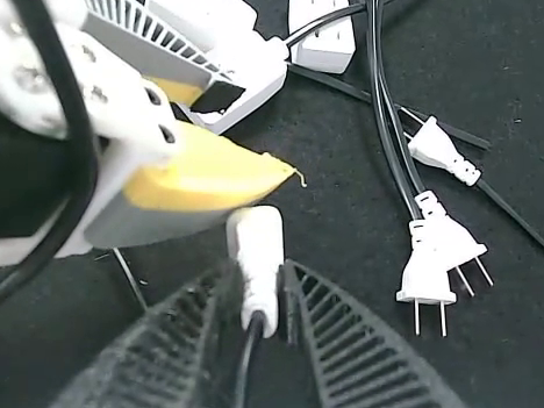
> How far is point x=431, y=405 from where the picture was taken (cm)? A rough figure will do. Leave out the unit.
8
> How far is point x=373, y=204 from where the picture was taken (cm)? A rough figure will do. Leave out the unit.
25
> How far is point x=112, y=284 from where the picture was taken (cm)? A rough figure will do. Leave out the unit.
21
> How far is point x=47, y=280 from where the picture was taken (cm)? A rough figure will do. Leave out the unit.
21
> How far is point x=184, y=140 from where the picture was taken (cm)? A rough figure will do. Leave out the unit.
12
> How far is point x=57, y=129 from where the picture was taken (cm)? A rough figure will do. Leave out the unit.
9
